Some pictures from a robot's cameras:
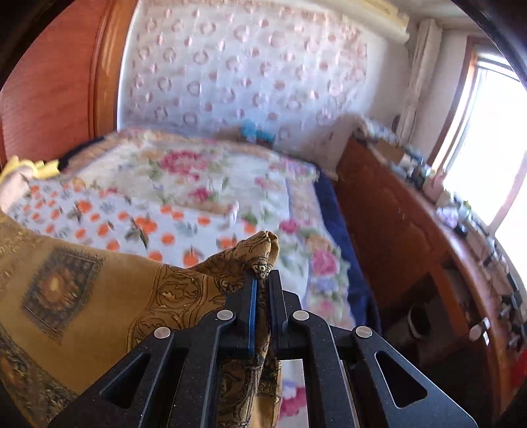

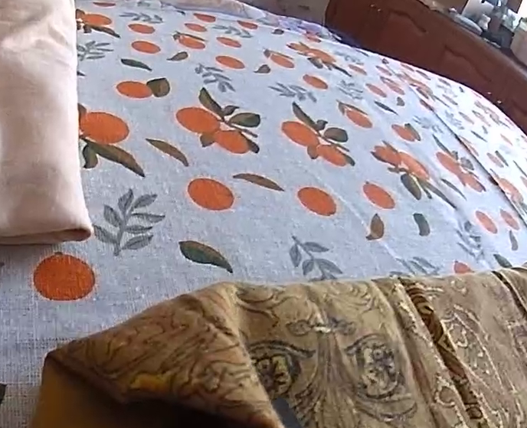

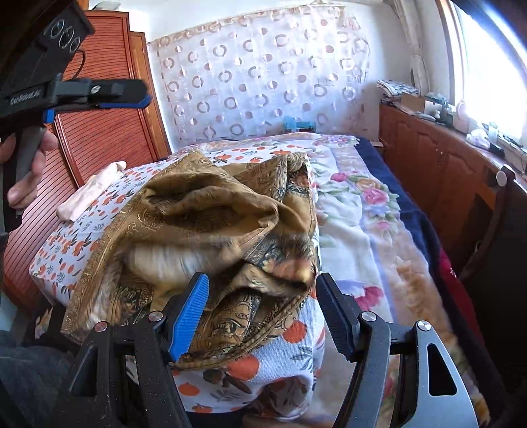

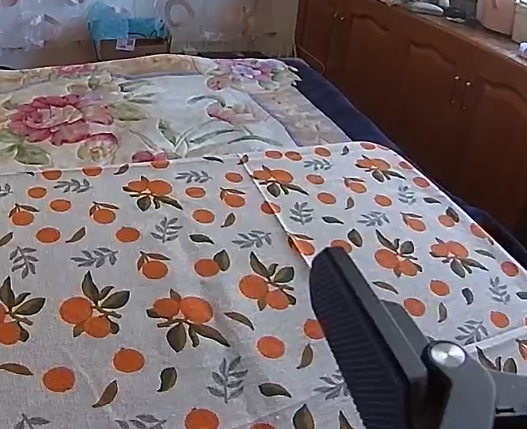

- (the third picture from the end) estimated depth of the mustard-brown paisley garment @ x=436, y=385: 6in
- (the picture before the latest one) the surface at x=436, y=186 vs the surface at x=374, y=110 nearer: the surface at x=436, y=186
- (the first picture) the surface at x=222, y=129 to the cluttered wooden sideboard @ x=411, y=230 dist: 68in
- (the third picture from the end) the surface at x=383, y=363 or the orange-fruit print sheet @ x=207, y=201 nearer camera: the surface at x=383, y=363
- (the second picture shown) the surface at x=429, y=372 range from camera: 6in
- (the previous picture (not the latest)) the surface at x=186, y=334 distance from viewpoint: 3in
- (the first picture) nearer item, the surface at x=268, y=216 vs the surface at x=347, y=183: the surface at x=268, y=216
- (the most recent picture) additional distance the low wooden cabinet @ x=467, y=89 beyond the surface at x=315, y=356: 46in
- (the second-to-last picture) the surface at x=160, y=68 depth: 64in
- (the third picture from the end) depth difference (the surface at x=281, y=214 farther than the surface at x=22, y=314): 3in
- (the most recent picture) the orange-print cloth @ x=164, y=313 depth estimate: 13in
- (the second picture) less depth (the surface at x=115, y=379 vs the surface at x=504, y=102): the surface at x=115, y=379
